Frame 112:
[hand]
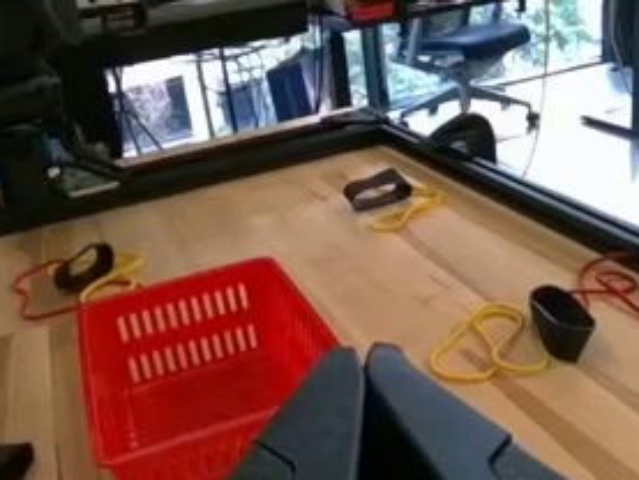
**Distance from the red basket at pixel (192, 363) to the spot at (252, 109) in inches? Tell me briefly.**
Close to 124.1 in.

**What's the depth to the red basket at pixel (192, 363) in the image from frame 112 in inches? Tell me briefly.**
Its depth is about 17.0 in.

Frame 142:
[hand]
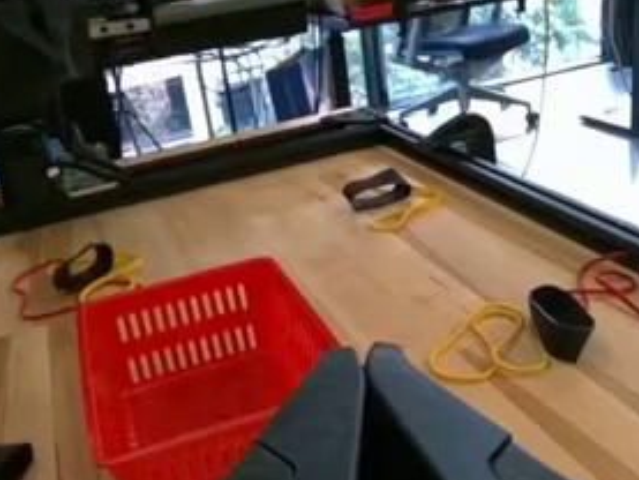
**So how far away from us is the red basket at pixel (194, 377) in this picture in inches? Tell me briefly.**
The depth is 16.8 in.

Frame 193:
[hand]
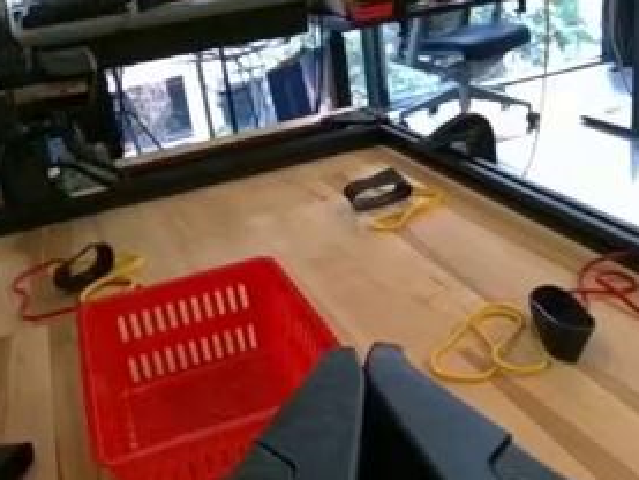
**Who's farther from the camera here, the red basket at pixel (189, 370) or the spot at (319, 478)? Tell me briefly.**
The red basket at pixel (189, 370), it's more distant.

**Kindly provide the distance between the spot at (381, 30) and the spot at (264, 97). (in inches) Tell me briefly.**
The distance is about 25.6 in.

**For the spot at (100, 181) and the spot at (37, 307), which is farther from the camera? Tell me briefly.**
It would be the spot at (100, 181).

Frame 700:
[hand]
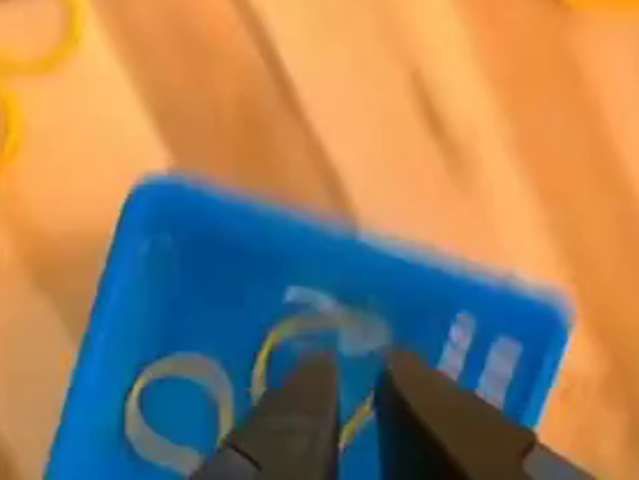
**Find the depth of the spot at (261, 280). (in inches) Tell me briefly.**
9.2 in or so.

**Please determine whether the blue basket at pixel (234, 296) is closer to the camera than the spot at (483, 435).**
no

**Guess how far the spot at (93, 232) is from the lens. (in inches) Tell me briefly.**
Approximately 9.0 in.

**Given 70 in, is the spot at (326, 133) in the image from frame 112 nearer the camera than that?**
yes

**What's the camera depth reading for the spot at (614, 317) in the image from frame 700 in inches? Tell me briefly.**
That's 10.0 in.

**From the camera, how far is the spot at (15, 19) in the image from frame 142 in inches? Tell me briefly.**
About 19.3 in.

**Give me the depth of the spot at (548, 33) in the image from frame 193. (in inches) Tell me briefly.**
147.5 in, roughly.

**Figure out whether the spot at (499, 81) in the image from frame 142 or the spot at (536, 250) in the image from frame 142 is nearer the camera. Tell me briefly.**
The spot at (536, 250) in the image from frame 142.

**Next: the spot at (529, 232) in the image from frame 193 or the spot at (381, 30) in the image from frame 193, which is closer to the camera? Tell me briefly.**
The spot at (529, 232) in the image from frame 193 is the nearer one.

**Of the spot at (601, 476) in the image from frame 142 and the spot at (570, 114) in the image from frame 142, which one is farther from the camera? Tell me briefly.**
That would be the spot at (570, 114) in the image from frame 142.

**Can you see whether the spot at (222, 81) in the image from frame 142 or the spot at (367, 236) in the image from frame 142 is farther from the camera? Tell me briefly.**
The spot at (222, 81) in the image from frame 142.

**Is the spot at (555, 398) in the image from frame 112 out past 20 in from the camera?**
no

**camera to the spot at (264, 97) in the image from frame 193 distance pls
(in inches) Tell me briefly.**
Looks like 137.8 in.

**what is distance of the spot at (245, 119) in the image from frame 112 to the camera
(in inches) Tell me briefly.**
Roughly 137.8 in.

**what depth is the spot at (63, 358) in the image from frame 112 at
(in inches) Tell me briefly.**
The spot at (63, 358) in the image from frame 112 sits about 18.6 in away.

